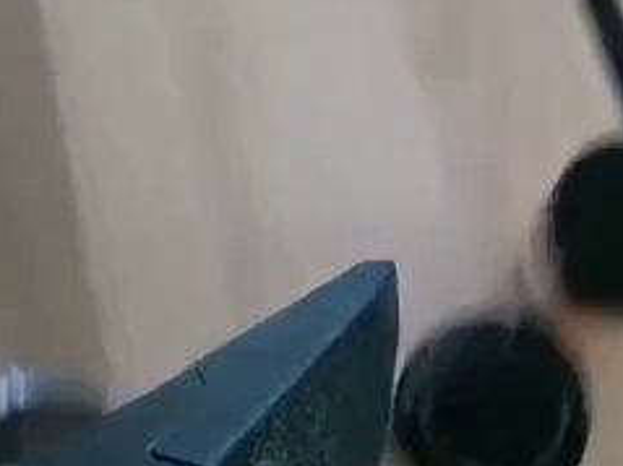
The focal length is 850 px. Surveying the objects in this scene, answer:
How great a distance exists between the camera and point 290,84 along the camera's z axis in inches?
12.46

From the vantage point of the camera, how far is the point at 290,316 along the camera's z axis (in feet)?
0.30

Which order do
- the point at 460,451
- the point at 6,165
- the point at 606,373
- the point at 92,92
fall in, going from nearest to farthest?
the point at 460,451, the point at 606,373, the point at 92,92, the point at 6,165

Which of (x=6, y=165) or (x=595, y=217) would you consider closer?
(x=595, y=217)

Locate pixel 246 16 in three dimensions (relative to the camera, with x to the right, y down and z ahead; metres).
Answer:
(-0.023, -0.081, 0.325)

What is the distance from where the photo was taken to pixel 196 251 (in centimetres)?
30.7

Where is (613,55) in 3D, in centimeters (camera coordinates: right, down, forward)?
(12.1, -7.1, 32.1)

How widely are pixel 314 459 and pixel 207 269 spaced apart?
0.745ft

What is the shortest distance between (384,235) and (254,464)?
23.3 centimetres

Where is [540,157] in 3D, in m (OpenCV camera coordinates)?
(0.083, -0.027, 0.298)

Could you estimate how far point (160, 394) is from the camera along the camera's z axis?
3.00 inches

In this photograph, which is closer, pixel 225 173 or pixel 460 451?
pixel 460 451

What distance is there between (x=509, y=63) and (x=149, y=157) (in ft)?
0.43

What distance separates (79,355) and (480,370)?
0.665 ft

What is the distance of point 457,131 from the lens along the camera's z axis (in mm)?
304

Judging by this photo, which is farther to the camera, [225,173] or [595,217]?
[225,173]

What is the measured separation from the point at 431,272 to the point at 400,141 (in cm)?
4.9

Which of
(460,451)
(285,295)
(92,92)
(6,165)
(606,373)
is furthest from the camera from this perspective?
(6,165)

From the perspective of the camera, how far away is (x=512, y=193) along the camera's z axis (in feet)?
0.97

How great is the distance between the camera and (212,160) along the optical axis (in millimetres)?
314

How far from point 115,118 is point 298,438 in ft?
0.85

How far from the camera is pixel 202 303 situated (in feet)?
0.99

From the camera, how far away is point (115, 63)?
0.33m
